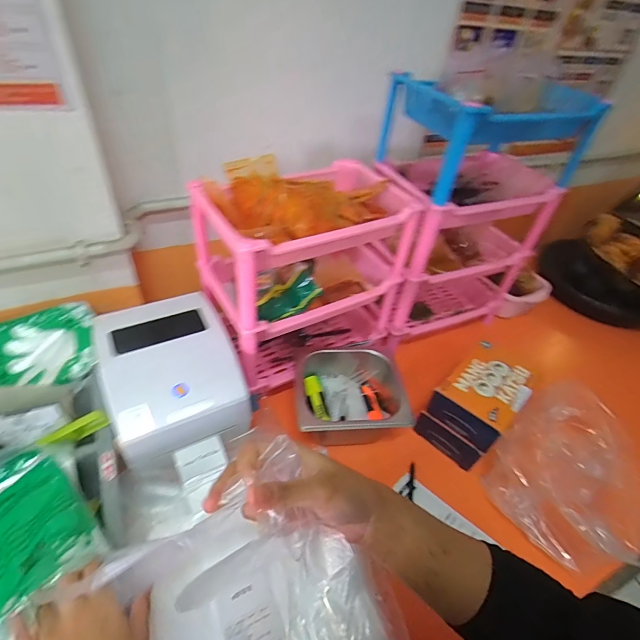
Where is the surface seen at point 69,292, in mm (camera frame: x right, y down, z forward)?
(-413, -46, 630)

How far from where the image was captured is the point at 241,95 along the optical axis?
67.8cm

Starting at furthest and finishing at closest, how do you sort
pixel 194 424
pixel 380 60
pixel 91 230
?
pixel 380 60 > pixel 91 230 > pixel 194 424

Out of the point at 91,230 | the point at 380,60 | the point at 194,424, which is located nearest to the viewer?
the point at 194,424

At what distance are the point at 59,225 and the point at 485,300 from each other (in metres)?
0.861

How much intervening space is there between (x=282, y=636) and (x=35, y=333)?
562 mm

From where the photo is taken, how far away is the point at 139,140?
2.106ft

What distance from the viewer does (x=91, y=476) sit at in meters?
0.485

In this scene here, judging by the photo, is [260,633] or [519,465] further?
[519,465]

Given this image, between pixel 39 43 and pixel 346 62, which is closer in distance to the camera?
pixel 39 43

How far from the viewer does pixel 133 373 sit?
0.498 m

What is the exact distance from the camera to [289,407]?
661 mm

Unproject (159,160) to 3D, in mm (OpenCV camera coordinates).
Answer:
(-280, -279, 667)

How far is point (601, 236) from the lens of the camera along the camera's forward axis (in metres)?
1.067

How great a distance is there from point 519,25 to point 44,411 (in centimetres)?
106.0

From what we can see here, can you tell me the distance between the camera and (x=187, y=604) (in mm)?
437

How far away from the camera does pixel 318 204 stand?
53.0cm

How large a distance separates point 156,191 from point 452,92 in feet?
1.674

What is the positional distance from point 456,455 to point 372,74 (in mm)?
715

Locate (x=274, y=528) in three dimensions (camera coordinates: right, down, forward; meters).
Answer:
(-0.034, 0.156, 0.285)

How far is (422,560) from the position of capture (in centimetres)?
32.2

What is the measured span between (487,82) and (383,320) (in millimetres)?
410

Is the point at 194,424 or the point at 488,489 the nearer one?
the point at 194,424
